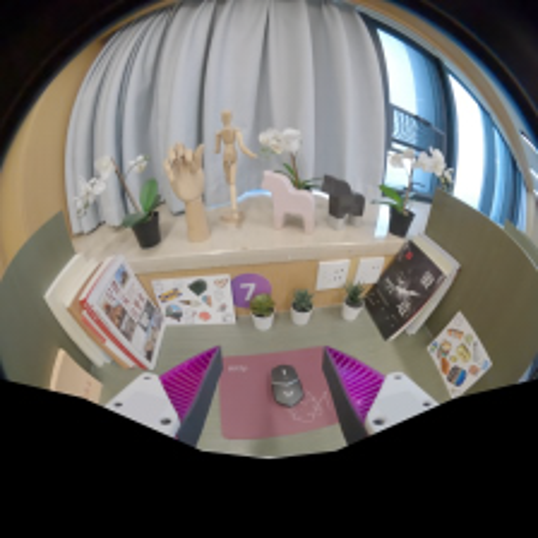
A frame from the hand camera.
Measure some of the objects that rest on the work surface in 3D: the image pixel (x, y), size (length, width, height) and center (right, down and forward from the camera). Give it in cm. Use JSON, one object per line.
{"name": "small potted succulent", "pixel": [262, 306], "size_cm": [5.4, 4.6, 9.5], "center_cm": [-1.9, 11.7, 53.8]}
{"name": "small potted succulent", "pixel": [354, 291], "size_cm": [10.8, 7.0, 10.1], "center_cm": [24.5, 8.3, 57.6]}
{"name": "small potted succulent", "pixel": [301, 308], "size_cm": [5.6, 4.4, 9.6], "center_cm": [8.6, 10.7, 54.9]}

